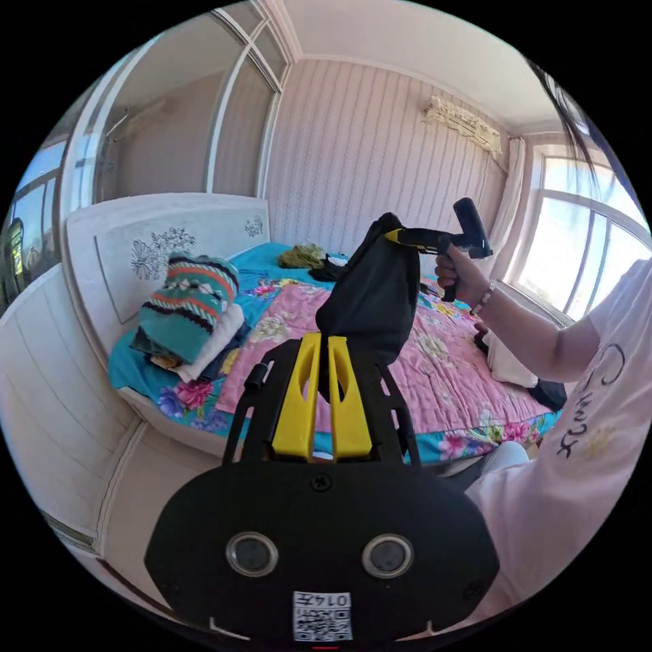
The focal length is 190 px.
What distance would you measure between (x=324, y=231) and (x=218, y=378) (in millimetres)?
2255

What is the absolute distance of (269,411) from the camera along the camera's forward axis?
7.2cm

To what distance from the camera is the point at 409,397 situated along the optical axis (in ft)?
2.073

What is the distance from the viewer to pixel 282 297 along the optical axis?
1.088 meters

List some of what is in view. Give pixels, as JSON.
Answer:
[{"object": "white headboard", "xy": [163, 244]}, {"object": "window", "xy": [584, 238]}, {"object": "dark green short sleeve", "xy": [372, 292]}]

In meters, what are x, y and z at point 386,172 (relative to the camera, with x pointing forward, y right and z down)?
(1.748, 0.704, -1.924)

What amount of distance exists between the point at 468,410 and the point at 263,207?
100.91 inches

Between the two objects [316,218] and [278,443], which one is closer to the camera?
[278,443]

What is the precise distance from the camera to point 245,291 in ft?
3.551

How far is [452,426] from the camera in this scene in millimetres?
553

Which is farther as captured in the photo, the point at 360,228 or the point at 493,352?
the point at 360,228

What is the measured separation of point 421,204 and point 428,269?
36.59 inches

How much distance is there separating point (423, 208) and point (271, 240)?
6.737ft

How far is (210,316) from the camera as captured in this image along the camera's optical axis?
1.681 ft

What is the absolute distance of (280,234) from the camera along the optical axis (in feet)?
7.490

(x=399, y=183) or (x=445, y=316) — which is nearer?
(x=445, y=316)

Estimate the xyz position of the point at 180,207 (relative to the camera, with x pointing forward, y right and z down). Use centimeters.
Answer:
(77.8, -87.3, -74.1)

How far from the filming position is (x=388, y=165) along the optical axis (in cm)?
168.9
